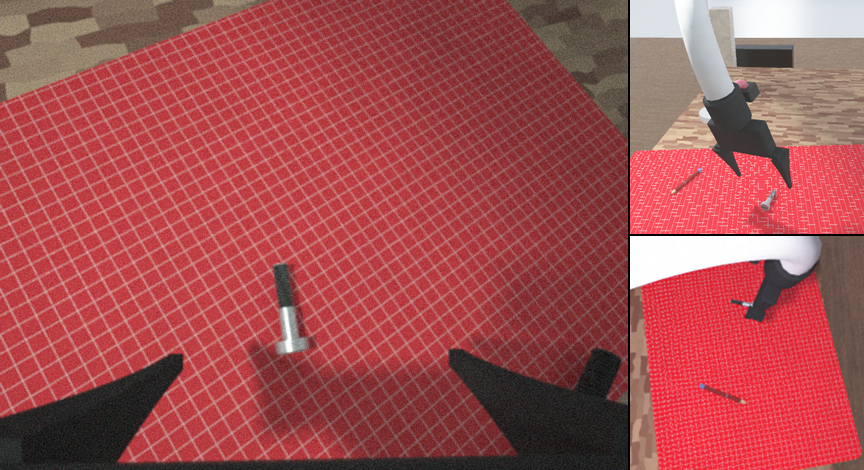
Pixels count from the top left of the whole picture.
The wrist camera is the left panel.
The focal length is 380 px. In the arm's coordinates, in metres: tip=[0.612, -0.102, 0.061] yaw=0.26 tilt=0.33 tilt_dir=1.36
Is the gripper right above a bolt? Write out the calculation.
Bolt: pixel (287, 314)
Where the gripper would land: (295, 354)
Offset right in the picture: about -0.006 m
Offset up in the picture: about 0.022 m
Picture right, in the arm's axes = (cos(yaw), sin(yaw)) = (cos(0.26), sin(0.26)) = (0.966, 0.257)
Picture up, in the arm's axes = (-sin(yaw), cos(yaw)) = (-0.257, 0.966)
Move = offset right * picture right + offset up * picture up = -0.006 * (0.966, 0.257) + 0.022 * (-0.257, 0.966) = (-0.011, 0.020) m
Target = tip + move = (0.612, -0.102) + (-0.011, 0.020) = (0.601, -0.082) m
Length of the move = sqrt((-0.011)^2 + 0.020^2) = 0.023 m
Lined up (within 0.02 m)? 0.023 >= 0.02, so no
